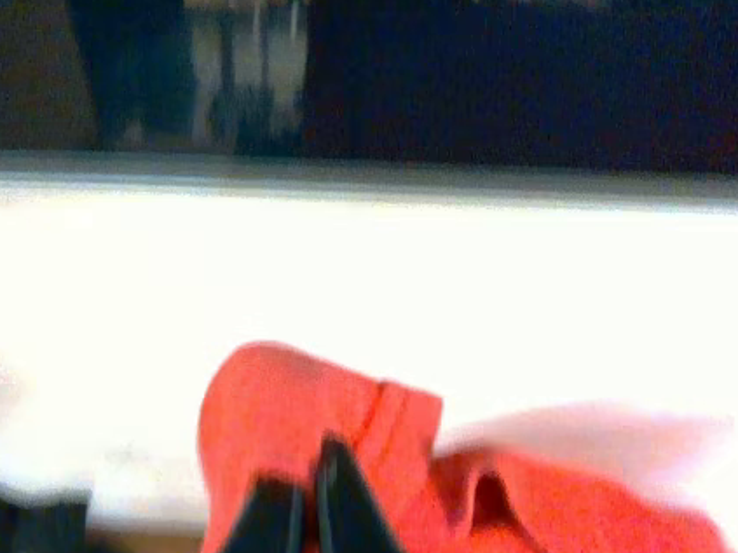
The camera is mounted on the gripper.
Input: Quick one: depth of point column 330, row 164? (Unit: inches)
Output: It's about 15 inches away.
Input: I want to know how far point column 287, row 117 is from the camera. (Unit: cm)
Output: 37 centimeters, roughly.
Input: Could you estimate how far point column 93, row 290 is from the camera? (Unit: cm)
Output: The camera is 38 centimeters from point column 93, row 290.
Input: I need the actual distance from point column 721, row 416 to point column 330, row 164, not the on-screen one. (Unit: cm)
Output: Approximately 35 centimeters.
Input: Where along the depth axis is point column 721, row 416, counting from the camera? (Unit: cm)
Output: 46 centimeters, roughly.
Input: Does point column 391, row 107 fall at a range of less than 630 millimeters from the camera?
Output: Yep.
